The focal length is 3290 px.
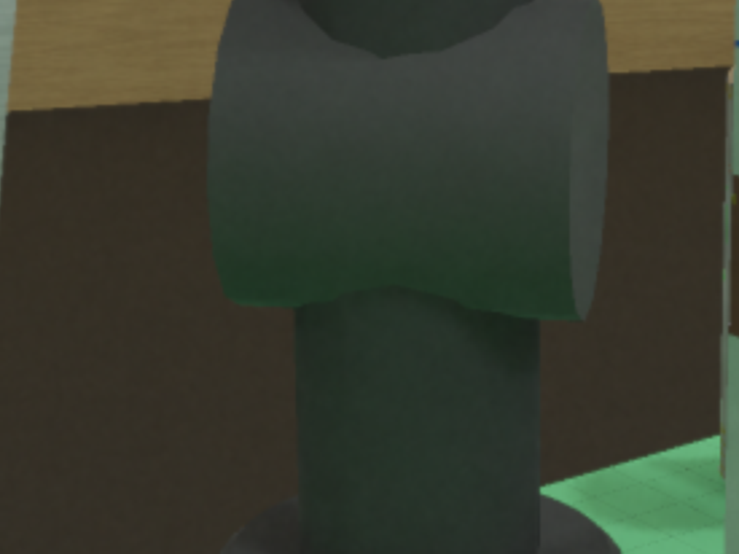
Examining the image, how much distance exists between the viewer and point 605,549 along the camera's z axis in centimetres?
88.3

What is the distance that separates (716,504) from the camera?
100.1 cm

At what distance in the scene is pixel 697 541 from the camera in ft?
3.20

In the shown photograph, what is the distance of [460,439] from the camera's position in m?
0.84

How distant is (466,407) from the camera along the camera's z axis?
0.84 m
